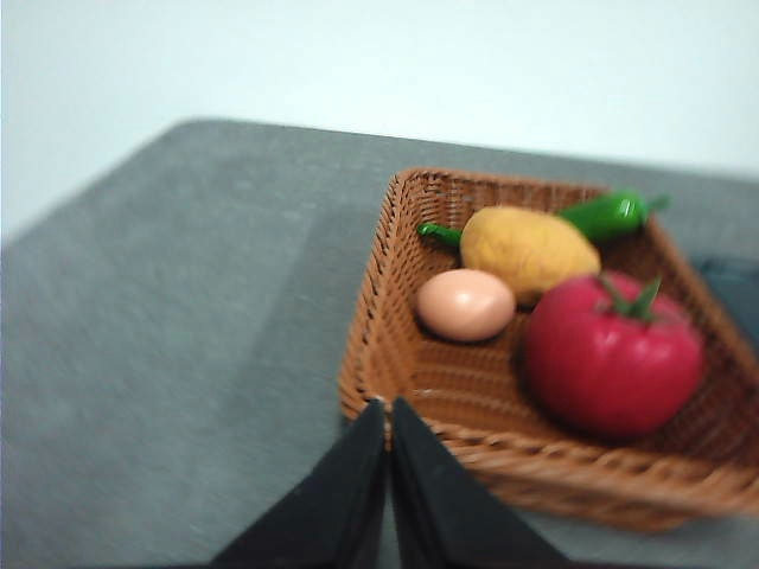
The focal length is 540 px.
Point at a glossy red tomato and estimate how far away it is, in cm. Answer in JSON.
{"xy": [614, 373], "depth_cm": 24.0}
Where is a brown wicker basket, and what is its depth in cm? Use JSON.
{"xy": [696, 468], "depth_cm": 19.9}
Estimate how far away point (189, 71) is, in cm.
67.2
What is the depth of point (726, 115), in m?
0.685
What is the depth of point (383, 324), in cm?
26.3
